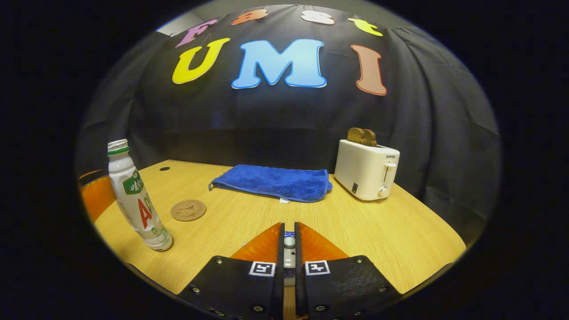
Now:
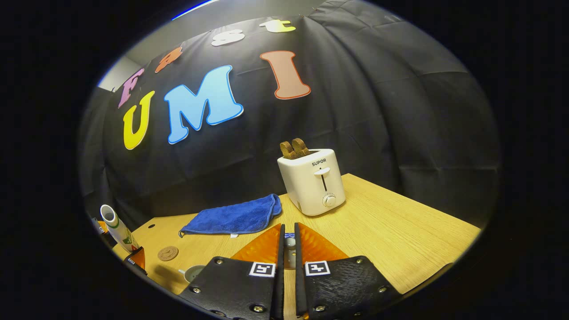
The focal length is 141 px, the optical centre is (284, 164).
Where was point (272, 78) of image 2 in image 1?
[358, 68]
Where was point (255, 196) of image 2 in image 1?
[302, 167]
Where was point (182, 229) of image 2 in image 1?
[215, 180]
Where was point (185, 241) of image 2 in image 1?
[216, 196]
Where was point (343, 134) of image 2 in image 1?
[395, 141]
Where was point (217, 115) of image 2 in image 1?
[298, 79]
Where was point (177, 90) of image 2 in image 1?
[258, 43]
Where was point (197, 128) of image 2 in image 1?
[272, 82]
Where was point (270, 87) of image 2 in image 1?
[354, 75]
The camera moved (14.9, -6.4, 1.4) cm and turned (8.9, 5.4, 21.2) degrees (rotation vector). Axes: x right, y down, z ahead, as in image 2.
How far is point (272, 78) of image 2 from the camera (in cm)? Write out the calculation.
Same point in image 1: (358, 68)
Lens distortion: too large to triangulate
Depth ≈ 50.8 cm
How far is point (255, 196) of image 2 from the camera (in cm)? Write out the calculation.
Same point in image 1: (302, 167)
Lens distortion: too large to triangulate
Depth ≈ 55.8 cm
